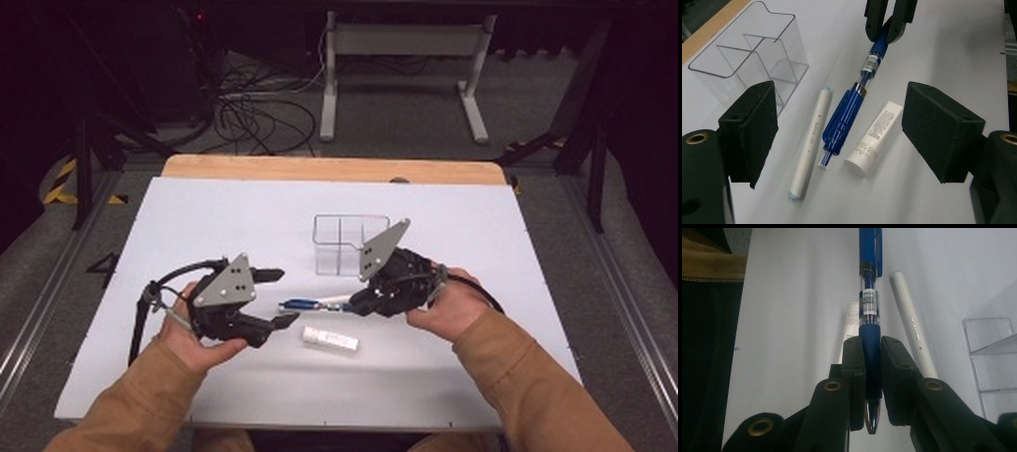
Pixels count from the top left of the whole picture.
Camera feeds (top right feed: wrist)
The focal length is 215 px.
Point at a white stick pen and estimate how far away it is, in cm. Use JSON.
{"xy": [810, 139], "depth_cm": 24.8}
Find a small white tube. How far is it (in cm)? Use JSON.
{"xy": [874, 137], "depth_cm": 22.4}
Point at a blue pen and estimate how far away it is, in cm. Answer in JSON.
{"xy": [847, 110], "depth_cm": 14.0}
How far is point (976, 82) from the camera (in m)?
0.269
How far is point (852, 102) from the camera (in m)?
0.143
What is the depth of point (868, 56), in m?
0.163
